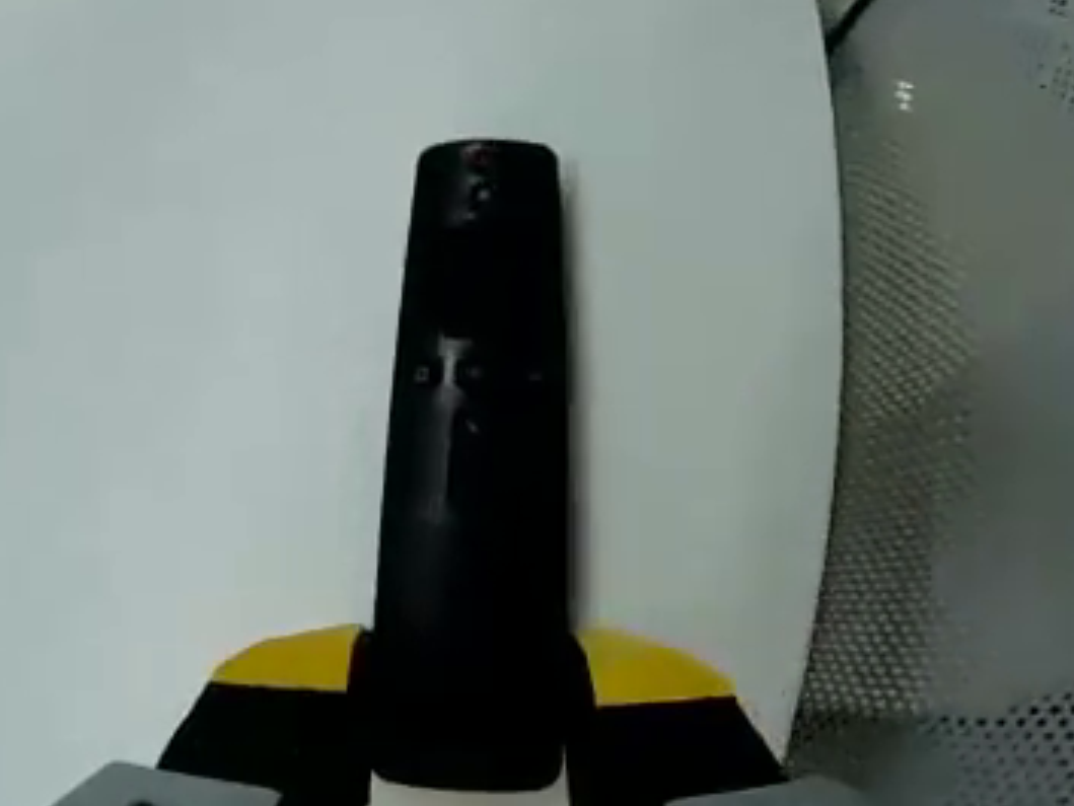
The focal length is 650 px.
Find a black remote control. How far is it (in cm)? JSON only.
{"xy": [467, 652], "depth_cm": 9.9}
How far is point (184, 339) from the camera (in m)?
0.156
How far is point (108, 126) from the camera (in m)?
0.194
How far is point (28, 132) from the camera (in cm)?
19.8
